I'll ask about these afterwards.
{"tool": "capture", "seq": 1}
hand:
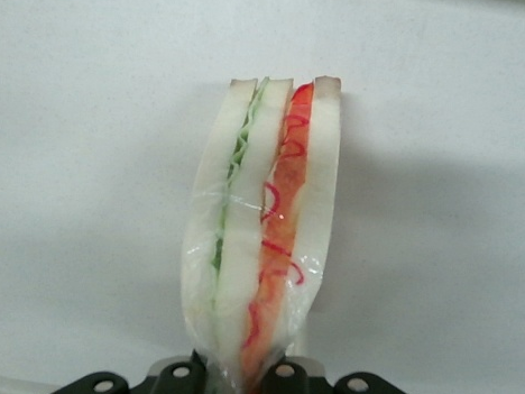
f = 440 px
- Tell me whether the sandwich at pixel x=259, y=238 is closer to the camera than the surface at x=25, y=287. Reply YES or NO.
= YES.
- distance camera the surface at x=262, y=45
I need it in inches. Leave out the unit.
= 8.0
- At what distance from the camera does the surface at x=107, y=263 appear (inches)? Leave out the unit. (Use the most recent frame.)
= 9.5
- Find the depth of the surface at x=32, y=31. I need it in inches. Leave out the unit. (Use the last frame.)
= 8.3
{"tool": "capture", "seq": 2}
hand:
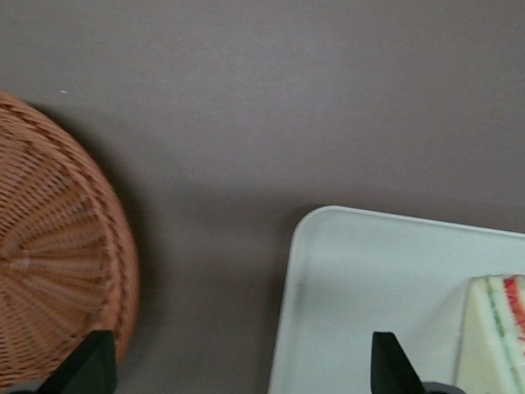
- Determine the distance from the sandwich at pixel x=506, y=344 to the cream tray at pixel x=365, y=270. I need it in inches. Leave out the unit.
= 4.8
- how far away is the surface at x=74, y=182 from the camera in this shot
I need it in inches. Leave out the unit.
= 14.3
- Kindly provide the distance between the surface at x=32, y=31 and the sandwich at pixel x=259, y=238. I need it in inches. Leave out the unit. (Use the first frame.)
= 6.2
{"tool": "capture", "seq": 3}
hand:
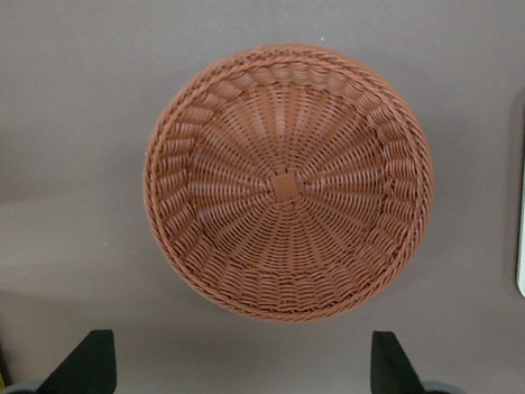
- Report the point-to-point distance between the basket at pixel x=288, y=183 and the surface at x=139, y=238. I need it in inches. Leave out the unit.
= 7.6
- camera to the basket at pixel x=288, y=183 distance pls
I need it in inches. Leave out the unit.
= 18.9
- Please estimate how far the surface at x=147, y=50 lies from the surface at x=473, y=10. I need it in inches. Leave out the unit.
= 13.3
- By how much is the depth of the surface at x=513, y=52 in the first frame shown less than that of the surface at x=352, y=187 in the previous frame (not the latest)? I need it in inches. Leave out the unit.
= 6.9
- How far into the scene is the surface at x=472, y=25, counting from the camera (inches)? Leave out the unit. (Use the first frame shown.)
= 7.6
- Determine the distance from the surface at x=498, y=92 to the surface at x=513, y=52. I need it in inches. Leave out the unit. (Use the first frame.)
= 0.7
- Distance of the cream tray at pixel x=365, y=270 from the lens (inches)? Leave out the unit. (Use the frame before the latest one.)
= 14.9
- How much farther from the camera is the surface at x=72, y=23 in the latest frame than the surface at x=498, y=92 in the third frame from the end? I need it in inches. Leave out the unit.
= 10.3
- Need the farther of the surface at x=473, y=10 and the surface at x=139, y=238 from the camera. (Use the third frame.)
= surface at x=139, y=238
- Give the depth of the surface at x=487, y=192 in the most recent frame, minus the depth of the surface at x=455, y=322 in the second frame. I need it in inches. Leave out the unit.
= 3.9
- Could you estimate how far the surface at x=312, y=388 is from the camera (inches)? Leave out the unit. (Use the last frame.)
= 22.6
